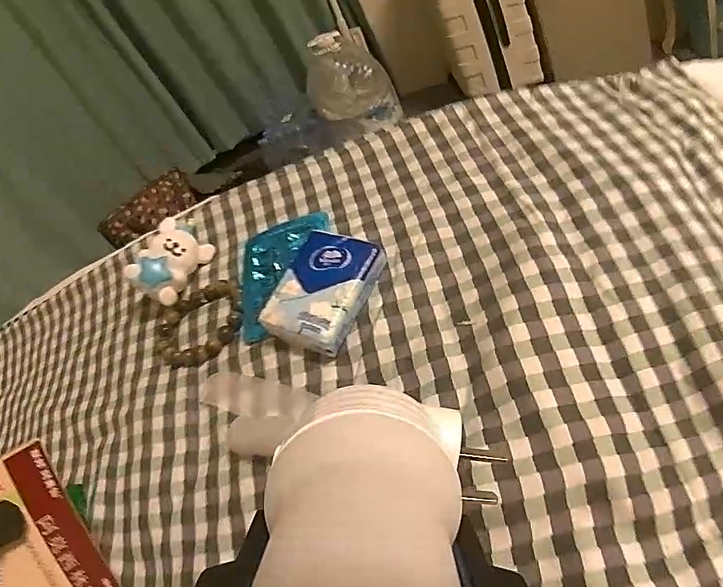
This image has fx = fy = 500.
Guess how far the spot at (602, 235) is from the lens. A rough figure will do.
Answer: 257 millimeters
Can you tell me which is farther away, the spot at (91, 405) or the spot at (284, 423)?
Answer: the spot at (91, 405)
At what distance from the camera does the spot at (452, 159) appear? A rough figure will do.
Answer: 345 millimeters
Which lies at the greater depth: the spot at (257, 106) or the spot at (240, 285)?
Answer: the spot at (257, 106)
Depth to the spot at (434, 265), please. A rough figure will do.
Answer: 292 millimeters
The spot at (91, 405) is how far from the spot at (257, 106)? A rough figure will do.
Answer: 1827 millimeters
